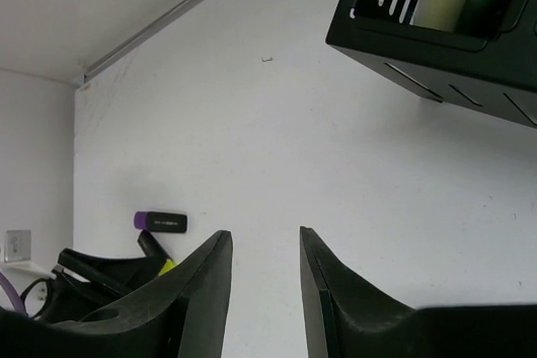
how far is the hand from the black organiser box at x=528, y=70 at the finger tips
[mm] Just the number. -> 116
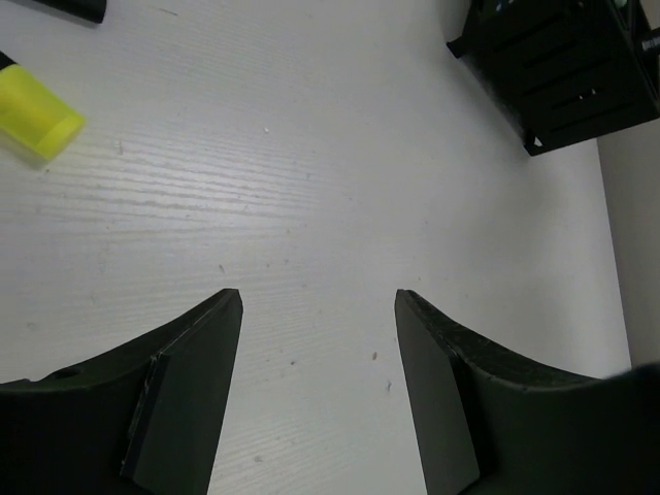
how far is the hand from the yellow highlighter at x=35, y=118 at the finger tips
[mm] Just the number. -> 140
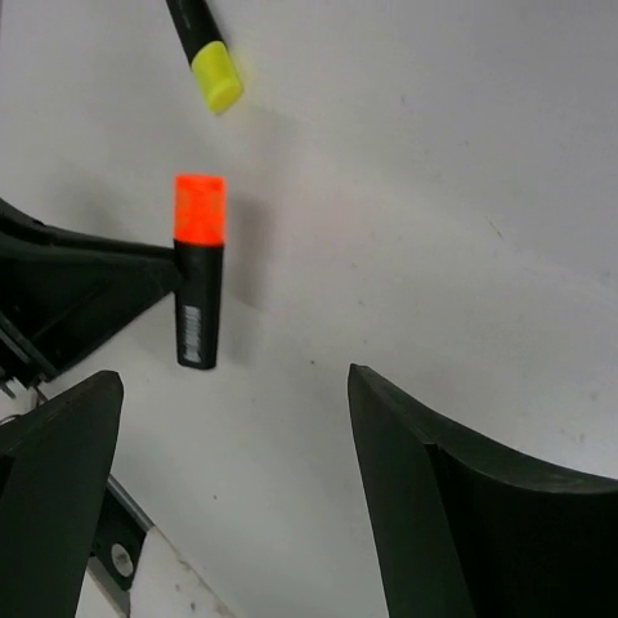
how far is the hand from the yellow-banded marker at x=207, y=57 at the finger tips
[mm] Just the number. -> 230
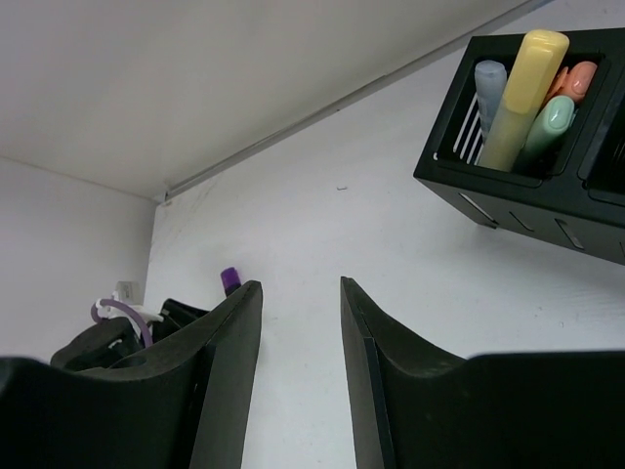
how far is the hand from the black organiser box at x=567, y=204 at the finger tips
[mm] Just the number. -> 152
